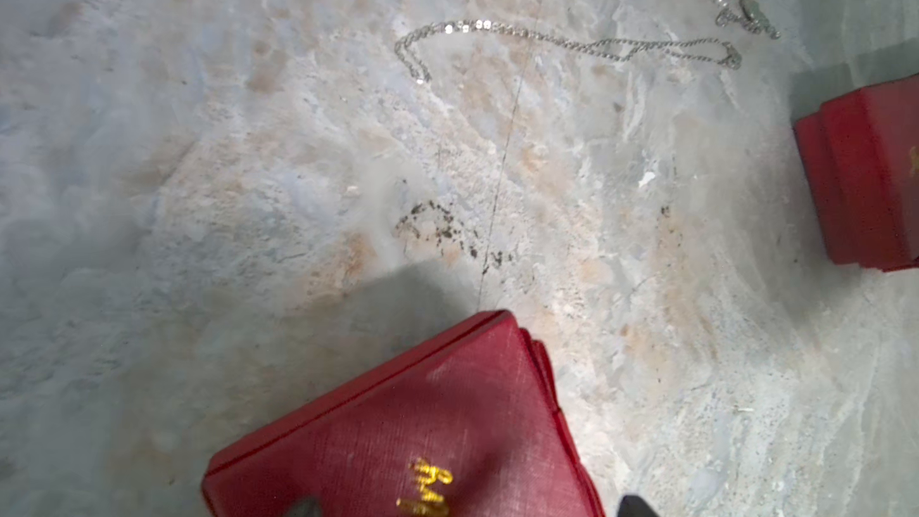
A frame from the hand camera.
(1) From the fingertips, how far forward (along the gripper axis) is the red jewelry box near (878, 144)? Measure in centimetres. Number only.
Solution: 15.2
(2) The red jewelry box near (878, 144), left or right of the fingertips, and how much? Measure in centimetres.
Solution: right: 20.4
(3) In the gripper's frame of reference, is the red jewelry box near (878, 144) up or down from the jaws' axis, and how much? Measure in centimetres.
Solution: up: 4.5
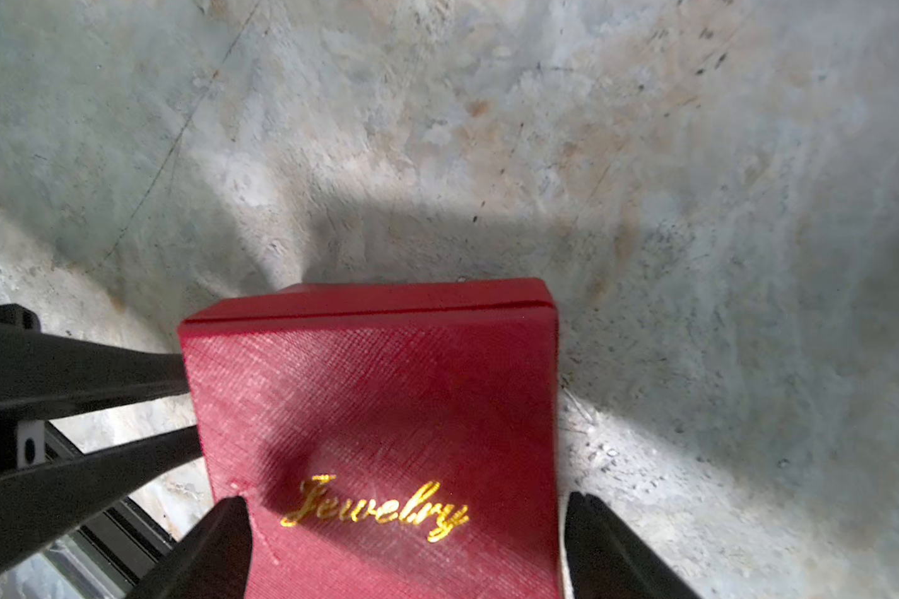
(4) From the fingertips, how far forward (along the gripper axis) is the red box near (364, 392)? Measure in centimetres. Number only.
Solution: 0.7
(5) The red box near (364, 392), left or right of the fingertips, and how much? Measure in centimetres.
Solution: left: 0.8
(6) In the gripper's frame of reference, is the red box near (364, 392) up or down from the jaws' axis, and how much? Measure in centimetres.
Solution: up: 2.8
